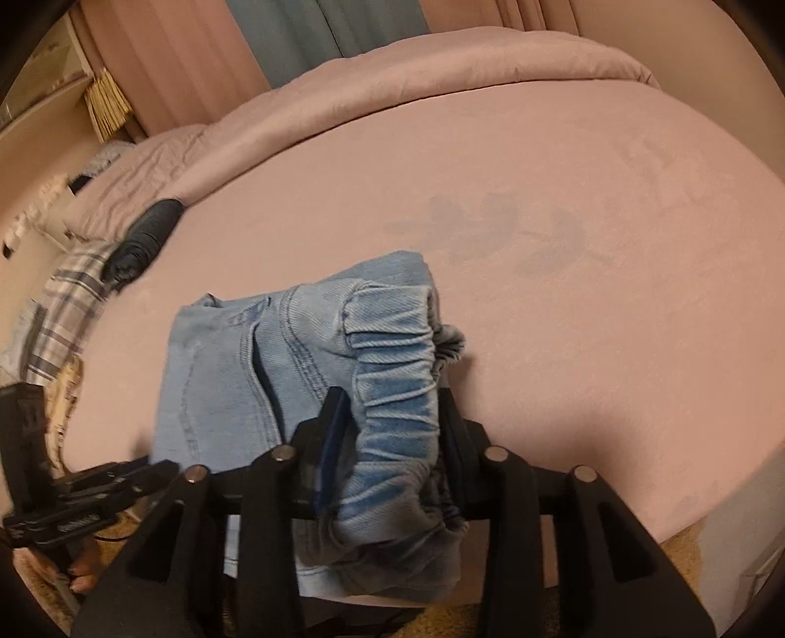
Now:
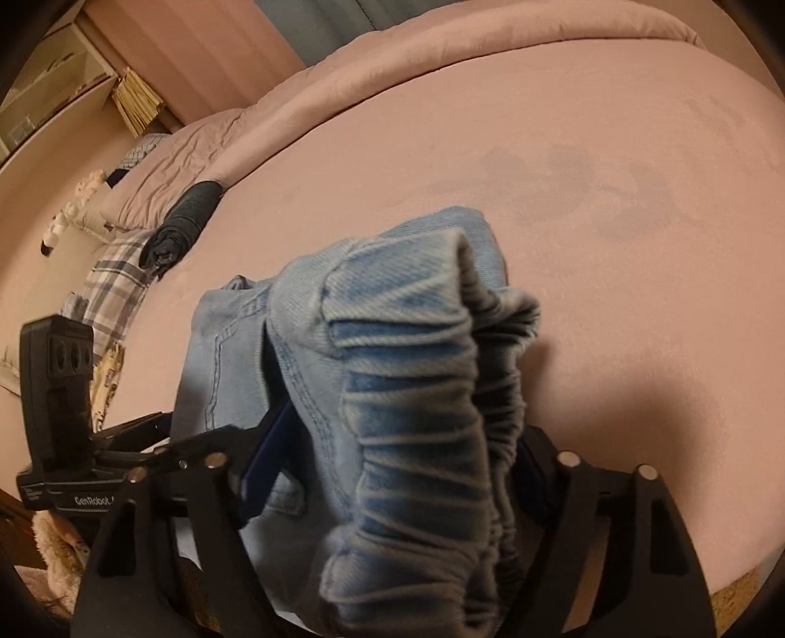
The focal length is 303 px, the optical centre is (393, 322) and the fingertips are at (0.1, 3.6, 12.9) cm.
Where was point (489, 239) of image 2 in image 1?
[427, 277]
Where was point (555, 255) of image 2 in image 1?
[479, 286]
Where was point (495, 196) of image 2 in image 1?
[435, 239]
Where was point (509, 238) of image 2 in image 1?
[443, 274]
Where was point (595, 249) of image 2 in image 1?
[511, 282]
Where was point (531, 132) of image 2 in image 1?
[471, 180]
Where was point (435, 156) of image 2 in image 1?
[388, 198]
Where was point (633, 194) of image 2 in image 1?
[549, 236]
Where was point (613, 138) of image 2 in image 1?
[541, 186]
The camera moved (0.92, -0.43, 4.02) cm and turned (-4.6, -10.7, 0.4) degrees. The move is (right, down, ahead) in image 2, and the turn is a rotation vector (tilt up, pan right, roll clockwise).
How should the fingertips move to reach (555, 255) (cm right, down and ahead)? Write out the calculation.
Match in image 1: (479, 286)
Lens distortion: too large to triangulate
Depth ≈ 12.2 cm
Right of the camera ≈ 7.5 cm
Down from the camera ≈ -3.1 cm
From the fingertips = (right, down, depth) - fingertips = (7.5, -3.1, 12.2) - (0.1, 3.6, 12.9) = (7.4, -6.7, -0.7) cm
Between the fingers? no
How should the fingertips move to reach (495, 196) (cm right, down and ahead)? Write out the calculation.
Match in image 1: (435, 239)
Lens distortion: too large to triangulate
Depth ≈ 16.1 cm
Right of the camera ≈ 6.1 cm
Down from the camera ≈ -7.5 cm
From the fingertips = (right, down, depth) - fingertips = (6.1, -7.5, 16.1) - (0.1, 3.6, 12.9) = (6.0, -11.1, 3.2) cm
Between the fingers? no
